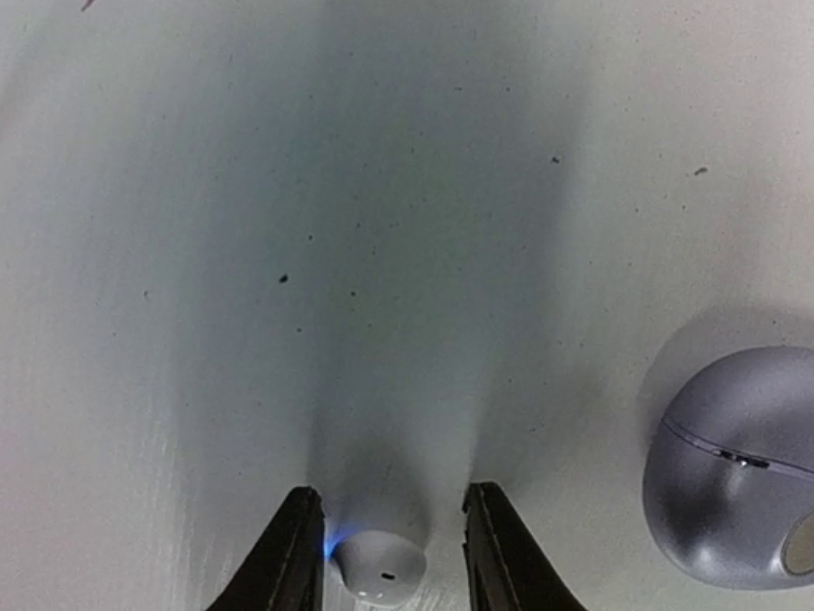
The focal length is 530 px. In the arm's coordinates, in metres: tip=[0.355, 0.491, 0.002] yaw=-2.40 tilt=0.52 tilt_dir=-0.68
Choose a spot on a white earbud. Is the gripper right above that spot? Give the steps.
White earbud: at (379, 569)
Spot straight below the gripper: (396, 505)
Error right in the picture ≈ -0.004 m
Error up in the picture ≈ -0.016 m
Picture right, in the arm's axes = (cos(yaw), sin(yaw)) = (cos(-2.40), sin(-2.40)) = (-0.737, -0.675)
Picture up, in the arm's axes = (-sin(yaw), cos(yaw)) = (0.675, -0.737)
Move = error right × picture right + error up × picture up = -0.004 × (-0.737, -0.675) + (-0.016) × (0.675, -0.737) = (-0.008, 0.014) m
Target = tip + move = (0.355, 0.491) + (-0.008, 0.014) = (0.347, 0.505) m
Distance to move = √((-0.008)² + 0.014²) = 0.016 m
Lined up (within 0.02 m)? 0.016 < 0.02, so yes
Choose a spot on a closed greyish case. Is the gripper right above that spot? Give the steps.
Closed greyish case: at (782, 487)
Spot straight below the gripper: (396, 505)
Error right in the picture ≈ 0.066 m
Error up in the picture ≈ 0.009 m
Picture right, in the arm's axes = (cos(yaw), sin(yaw)) = (cos(-2.40), sin(-2.40)) = (-0.737, -0.675)
Picture up, in the arm's axes = (-sin(yaw), cos(yaw)) = (0.675, -0.737)
Move = error right × picture right + error up × picture up = 0.066 × (-0.737, -0.675) + 0.009 × (0.675, -0.737) = (-0.043, -0.051) m
Target = tip + move = (0.355, 0.491) + (-0.043, -0.051) = (0.312, 0.440) m
Distance to move = √((-0.043)² + (-0.051)²) = 0.067 m
Lined up (within 0.02 m)? 0.067 ≥ 0.02, so no
